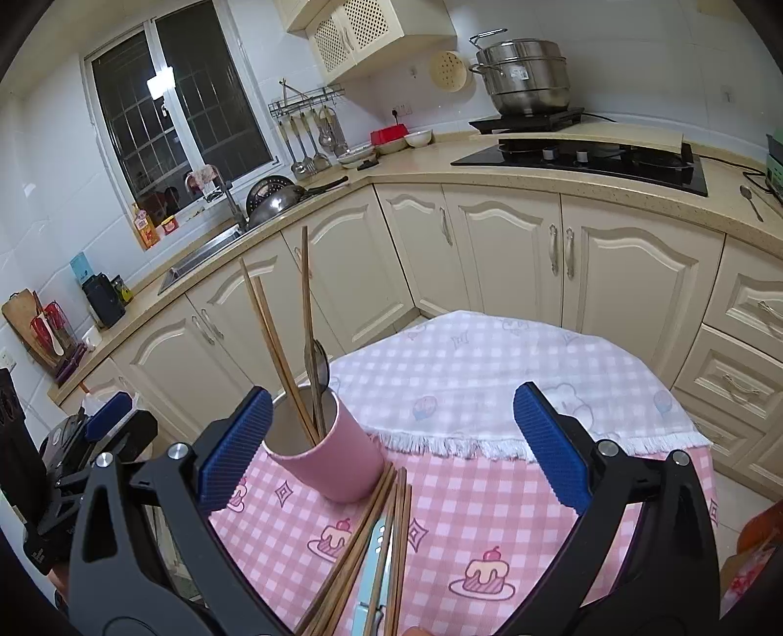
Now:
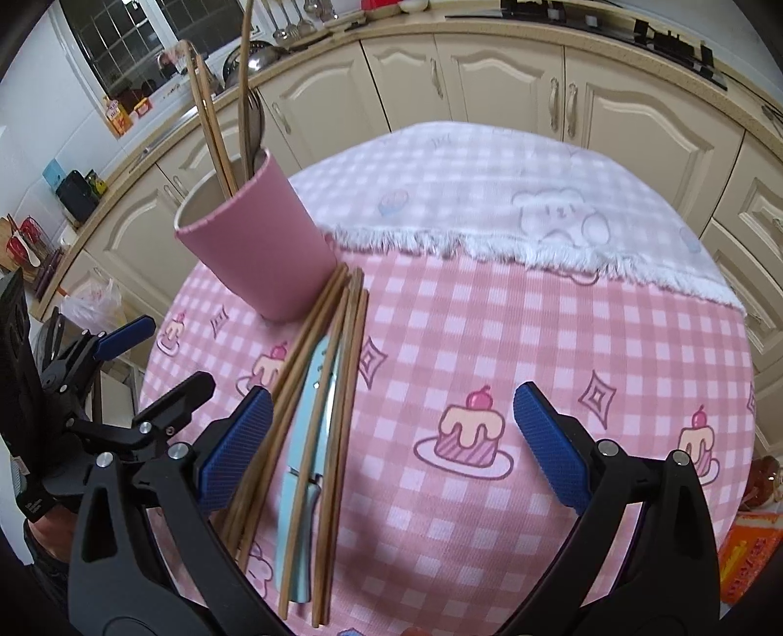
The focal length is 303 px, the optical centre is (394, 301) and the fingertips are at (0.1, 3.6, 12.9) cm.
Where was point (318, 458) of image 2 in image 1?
[382, 595]
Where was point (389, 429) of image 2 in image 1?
[431, 576]
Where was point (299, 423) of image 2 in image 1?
[366, 575]
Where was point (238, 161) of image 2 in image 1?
[306, 389]
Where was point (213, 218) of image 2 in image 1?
[305, 455]
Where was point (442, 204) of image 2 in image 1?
[464, 411]
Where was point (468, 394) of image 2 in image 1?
[484, 552]
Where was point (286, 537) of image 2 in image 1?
out of view
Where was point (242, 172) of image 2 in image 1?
[312, 401]
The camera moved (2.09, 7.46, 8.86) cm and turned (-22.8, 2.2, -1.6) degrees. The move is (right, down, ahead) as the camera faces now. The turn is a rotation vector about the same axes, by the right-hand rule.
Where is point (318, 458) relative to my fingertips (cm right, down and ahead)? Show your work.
Match in image 1: (382, 595)
Lens distortion: large, but it mostly cancels out here
With the camera's turn undone = (382, 595) rotated by (22.8, -2.2, 1.6) degrees = (369, 419)
Disparity in x = 369 - 318 = 51 px
Pixels from centre = 369 - 394 = -25 px
Depth = (focal length × move right - pixels from centre × move ahead) / disparity = (303 × 2.09 - (-25) × 8.86) / 51 = (633.27 - (-221.5)) / 51 = 854.77 / 51 = 16.8 cm
Right of the camera ≈ -4.8 cm
Down from the camera ≈ 9.9 cm
Offset = (right, down, depth) - fingertips = (-4.8, 9.9, 16.8) - (0.1, 3.6, 12.9) = (-4.9, 6.3, 3.9) cm
Is that point where the fingertips would close? no
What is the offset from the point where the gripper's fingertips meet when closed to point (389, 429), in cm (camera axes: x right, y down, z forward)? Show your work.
Match in image 1: (431, 576)
Lens distortion: too large to triangulate
Depth ≈ 16.6 cm
Right of the camera ≈ -0.3 cm
Down from the camera ≈ 7.5 cm
Offset = (right, down, depth) - fingertips = (-0.3, 7.5, 16.6) - (0.1, 3.6, 12.9) = (-0.4, 3.9, 3.7) cm
Is that point where the fingertips would close? no
